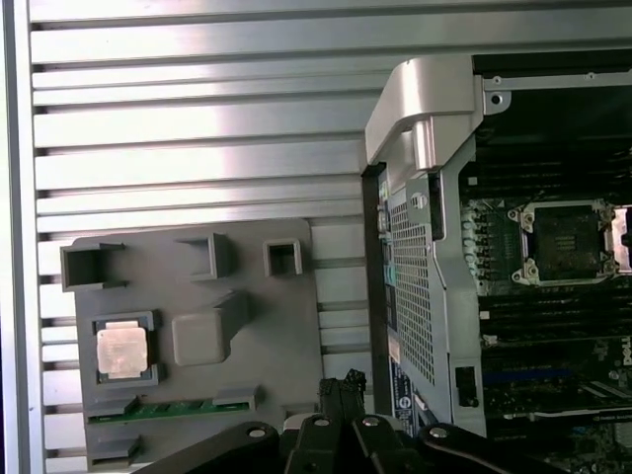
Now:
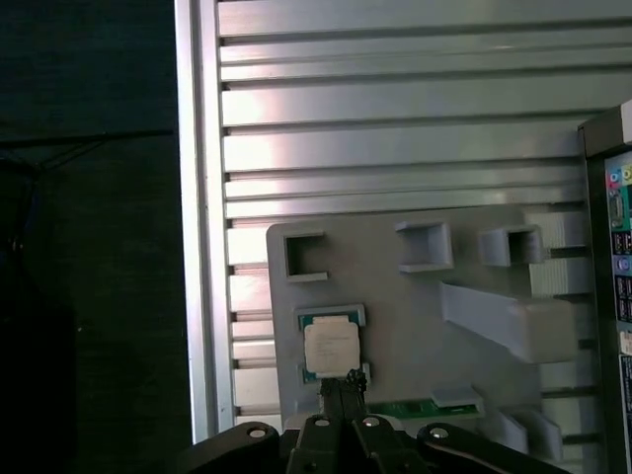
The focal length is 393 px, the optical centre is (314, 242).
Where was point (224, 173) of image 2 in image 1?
[37, 190]
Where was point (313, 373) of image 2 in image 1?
[106, 374]
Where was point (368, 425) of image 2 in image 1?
on the gripper
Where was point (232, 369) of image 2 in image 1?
[42, 371]
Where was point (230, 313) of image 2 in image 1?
[41, 319]
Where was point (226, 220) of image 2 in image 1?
[38, 234]
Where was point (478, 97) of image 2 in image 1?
[270, 118]
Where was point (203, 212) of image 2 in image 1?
[17, 227]
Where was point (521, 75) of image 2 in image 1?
[311, 98]
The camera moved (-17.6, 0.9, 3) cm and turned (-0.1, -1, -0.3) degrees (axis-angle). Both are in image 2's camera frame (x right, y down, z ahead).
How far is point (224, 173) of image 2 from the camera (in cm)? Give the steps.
In image 1: (37, 190)
Lens distortion: small
Without the rotation = (37, 190) rotated by (0.1, 1, 0.3) degrees = (47, 189)
Disparity in x = 47 - 224 = -177 px
Pixels from centre = 47 - 314 = -267 px
Depth = (focal length * move right - pixels from centre * move ahead) / disparity = (393 * (-17.6) - (-267) * 3) / (-177) = (-6916.8 - (-801)) / (-177) = -6115.8 / (-177) = 34.6 cm
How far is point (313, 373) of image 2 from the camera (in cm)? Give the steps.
In image 1: (106, 374)
Lens distortion: small
Without the rotation = (106, 374) rotated by (0.1, 1, 0.3) degrees = (114, 371)
Disparity in x = 114 - 313 = -199 px
Pixels from centre = 114 - 314 = -200 px
Depth = (focal length * move right - pixels from centre * move ahead) / disparity = (393 * (-17.6) - (-200) * 3) / (-199) = (-6916.8 - (-600)) / (-199) = -6316.8 / (-199) = 31.7 cm
